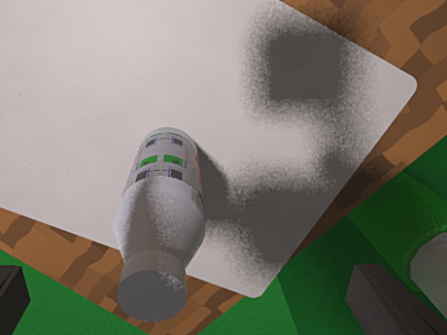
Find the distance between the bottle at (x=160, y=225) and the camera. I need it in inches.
6.1 in.
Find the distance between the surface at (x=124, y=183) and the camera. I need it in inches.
11.4 in.
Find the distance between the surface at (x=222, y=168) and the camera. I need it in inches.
11.6 in.
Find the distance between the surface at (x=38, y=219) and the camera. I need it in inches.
11.6 in.
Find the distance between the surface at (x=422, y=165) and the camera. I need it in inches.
29.5 in.
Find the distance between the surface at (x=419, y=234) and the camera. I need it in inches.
13.0 in.
